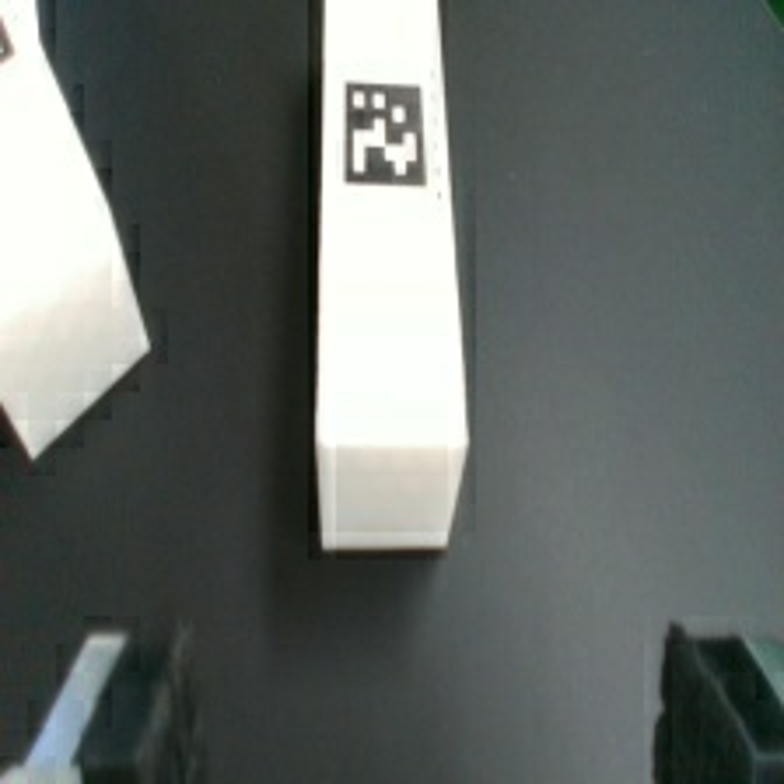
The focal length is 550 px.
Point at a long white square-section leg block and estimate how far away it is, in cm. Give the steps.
Position in the image: (393, 299)
Endpoints: (313, 276), (460, 276)
Size in pixels = 460 - 313 = 147 px
Actual size ≈ 3.2 cm
Distance = focal length × actual size / size in pixels = 550 × 3.2 / 147 = 12.0 cm
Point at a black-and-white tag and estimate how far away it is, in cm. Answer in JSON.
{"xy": [383, 134], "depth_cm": 13.4}
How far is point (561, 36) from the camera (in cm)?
19.9
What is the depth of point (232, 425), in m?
0.141
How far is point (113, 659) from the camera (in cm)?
7.6
